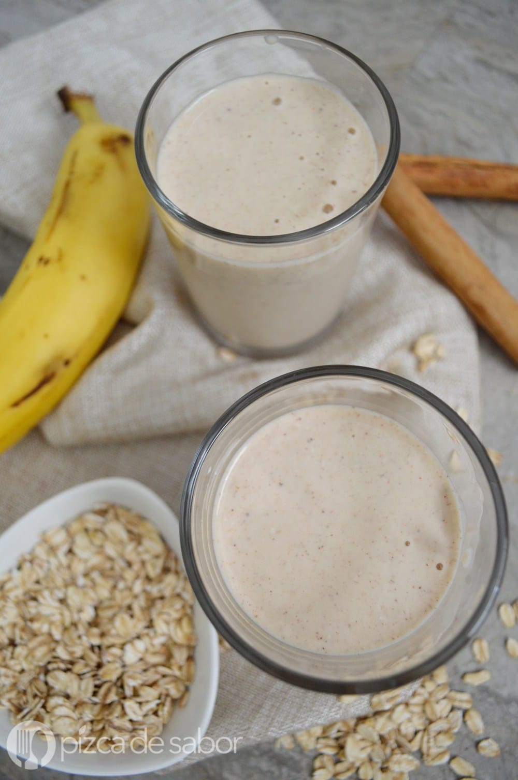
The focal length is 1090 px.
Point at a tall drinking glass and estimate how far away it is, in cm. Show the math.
Position in the image: (278, 264)
Edge pixels: (267, 30), (269, 356)
Span in pixels = √((269 − 267)² + (356 − 30)²) = 326 px
True span ≈ 10.0 cm
Depth = focal length × true span / span in pixels = 1090 × 10.0 / 326 = 33.4 cm
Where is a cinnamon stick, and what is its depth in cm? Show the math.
Position in the image: (462, 176)
Edge pixels: (400, 164), (516, 185)
Span in pixels = √((516 − 400)² + (185 − 164)²) = 118 px
True span ≈ 4.3 cm
Depth = focal length × true span / span in pixels = 1090 × 4.3 / 118 = 39.7 cm
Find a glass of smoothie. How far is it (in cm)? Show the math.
Position in the image: (343, 529)
Edge pixels: (227, 413), (460, 646)
Span in pixels = √((460 − 227)² + (646 − 413)²) = 330 px
True span ≈ 9.1 cm
Depth = focal length × true span / span in pixels = 1090 × 9.1 / 330 = 30.1 cm
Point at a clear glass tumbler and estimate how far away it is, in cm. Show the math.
Position in the image: (465, 485)
Edge pixels: (241, 399), (458, 649)
Span in pixels = √((458 − 241)² + (649 − 399)²) = 331 px
True span ≈ 9.0 cm
Depth = focal length × true span / span in pixels = 1090 × 9.0 / 331 = 29.6 cm
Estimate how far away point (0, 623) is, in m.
0.345
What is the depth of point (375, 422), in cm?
31.0
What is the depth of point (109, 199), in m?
0.368
